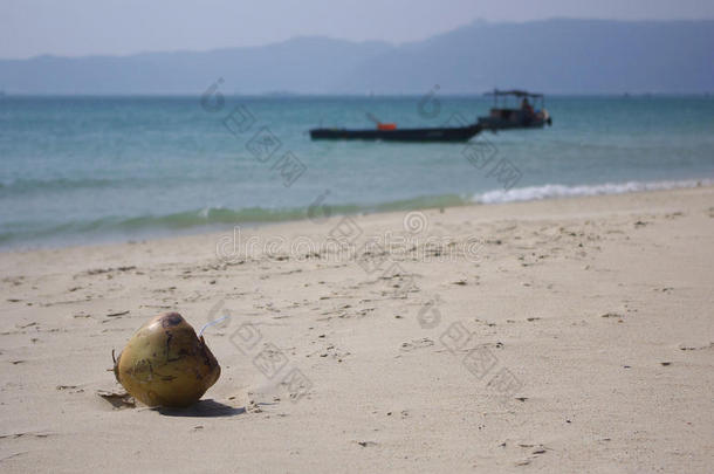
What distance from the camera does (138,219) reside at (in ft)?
37.3

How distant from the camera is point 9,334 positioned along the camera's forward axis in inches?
182

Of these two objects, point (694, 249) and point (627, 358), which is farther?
point (694, 249)

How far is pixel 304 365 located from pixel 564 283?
8.71 ft

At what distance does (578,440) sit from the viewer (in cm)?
279

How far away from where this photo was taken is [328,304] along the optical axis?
5074 millimetres

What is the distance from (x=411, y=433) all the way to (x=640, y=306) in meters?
2.64

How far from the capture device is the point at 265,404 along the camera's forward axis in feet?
10.8

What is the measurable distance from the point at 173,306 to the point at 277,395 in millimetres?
2128

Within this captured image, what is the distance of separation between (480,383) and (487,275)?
2367 mm

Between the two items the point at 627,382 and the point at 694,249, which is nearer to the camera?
the point at 627,382

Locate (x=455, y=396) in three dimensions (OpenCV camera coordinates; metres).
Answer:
(0.53, 0.85, 3.34)

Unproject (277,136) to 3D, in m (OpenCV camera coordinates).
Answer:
(-4.32, -5.50, 34.34)

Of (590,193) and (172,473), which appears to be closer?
(172,473)

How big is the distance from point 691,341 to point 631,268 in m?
1.89

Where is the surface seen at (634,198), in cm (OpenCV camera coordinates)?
(541, -75, 1222)

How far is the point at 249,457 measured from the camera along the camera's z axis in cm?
268

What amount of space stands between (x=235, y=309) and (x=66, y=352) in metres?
1.32

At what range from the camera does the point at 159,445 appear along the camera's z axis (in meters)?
2.78

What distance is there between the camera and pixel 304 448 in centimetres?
278

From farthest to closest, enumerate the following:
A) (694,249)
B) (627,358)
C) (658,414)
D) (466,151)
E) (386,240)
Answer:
(466,151) > (386,240) > (694,249) > (627,358) > (658,414)

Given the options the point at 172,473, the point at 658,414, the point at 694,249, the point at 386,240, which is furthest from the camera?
the point at 386,240

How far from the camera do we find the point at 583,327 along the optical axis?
432 cm
